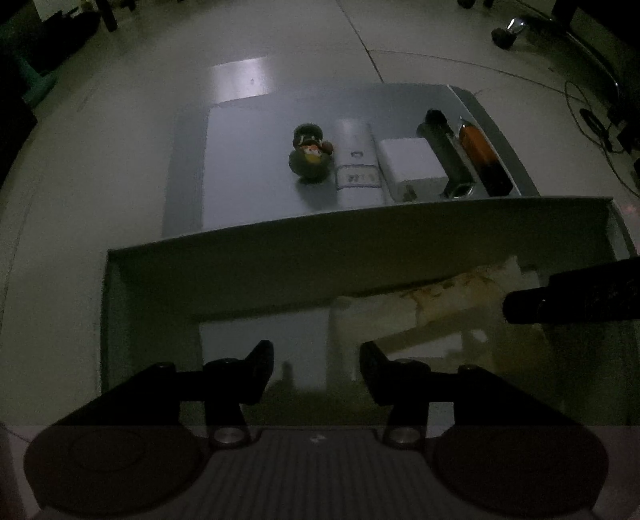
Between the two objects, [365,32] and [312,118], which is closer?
[312,118]

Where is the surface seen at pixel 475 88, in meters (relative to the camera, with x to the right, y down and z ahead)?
(0.254, -0.315, 0.374)

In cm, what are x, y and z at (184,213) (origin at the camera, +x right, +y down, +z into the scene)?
(-14.1, -6.8, 28.1)

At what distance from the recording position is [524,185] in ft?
0.980

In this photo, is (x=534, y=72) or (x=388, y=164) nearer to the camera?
(x=388, y=164)

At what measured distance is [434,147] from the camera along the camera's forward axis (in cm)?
28.5

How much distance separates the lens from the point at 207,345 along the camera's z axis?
238mm

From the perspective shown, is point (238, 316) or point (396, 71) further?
point (396, 71)

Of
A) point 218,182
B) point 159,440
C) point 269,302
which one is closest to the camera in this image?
point 159,440

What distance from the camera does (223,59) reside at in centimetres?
39.7

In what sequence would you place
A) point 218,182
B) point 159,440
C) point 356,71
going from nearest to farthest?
point 159,440 < point 218,182 < point 356,71

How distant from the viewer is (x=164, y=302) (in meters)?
0.200

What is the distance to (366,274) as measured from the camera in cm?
22.4

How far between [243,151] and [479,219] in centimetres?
25.5

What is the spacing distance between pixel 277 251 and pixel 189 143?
24.7 centimetres

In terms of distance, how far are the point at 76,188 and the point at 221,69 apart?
11.56 inches

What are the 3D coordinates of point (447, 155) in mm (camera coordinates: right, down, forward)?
(131, -129, 275)

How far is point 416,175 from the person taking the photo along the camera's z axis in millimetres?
257

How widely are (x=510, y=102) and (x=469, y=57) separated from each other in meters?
0.154

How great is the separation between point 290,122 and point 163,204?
0.571 ft

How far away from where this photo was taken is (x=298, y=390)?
0.740ft

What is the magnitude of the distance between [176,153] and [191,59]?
0.280m

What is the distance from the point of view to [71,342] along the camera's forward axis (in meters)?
0.235
